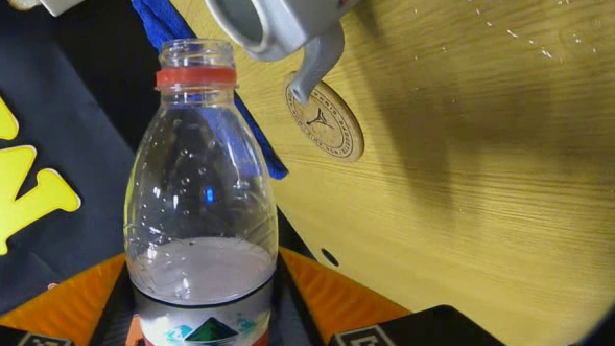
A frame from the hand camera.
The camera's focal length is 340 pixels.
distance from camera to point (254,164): 10.8 centimetres.
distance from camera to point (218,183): 9.9 centimetres.
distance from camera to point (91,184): 52.0 centimetres.
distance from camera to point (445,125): 16.1 centimetres.
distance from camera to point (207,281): 10.1 centimetres.
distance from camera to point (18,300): 50.7 centimetres.
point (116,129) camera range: 51.7 centimetres.
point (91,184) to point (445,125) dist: 58.8 centimetres.
